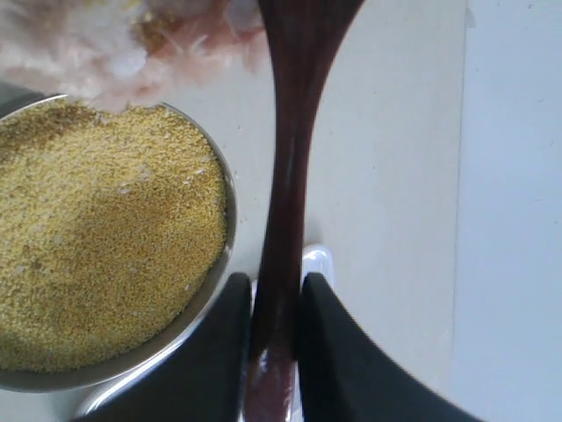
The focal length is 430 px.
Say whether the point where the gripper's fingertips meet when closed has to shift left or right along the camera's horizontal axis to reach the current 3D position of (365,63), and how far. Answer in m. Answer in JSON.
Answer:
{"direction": "right", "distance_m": 0.082}

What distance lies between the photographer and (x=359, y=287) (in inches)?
20.31

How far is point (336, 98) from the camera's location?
0.395 m

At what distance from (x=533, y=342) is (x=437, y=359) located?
0.571 feet

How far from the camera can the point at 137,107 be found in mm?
205

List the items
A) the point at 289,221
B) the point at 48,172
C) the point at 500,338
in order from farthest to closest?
the point at 500,338
the point at 48,172
the point at 289,221

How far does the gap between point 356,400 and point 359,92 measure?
37.8 centimetres

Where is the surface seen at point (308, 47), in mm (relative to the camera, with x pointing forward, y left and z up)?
(97, -7, 32)

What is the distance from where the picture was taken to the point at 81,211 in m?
0.220

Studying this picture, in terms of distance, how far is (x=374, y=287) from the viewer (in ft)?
1.770

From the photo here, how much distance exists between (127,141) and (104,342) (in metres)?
0.110

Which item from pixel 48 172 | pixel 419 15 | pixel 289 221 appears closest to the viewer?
pixel 289 221

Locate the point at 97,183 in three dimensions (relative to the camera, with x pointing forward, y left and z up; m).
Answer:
(0.219, 0.091, 0.005)

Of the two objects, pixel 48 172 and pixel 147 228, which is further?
pixel 147 228

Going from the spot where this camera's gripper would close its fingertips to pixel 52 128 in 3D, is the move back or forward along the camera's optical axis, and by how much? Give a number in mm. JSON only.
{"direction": "forward", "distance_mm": 65}

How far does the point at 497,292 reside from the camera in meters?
0.630

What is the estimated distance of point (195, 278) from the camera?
25.8 cm

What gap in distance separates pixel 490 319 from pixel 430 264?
141 millimetres

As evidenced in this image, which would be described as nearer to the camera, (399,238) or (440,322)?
(399,238)

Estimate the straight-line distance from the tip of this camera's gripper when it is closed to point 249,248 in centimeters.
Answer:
25.7

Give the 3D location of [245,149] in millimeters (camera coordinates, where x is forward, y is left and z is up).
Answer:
(340, 27, 34)

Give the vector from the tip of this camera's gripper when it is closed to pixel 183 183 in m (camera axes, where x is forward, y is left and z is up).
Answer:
(0.119, 0.052, 0.037)

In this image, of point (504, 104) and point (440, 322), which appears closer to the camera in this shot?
point (504, 104)

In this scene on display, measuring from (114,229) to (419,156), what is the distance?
1.286 feet

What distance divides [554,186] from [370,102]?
248mm

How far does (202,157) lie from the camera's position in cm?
23.7

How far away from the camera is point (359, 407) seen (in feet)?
0.203
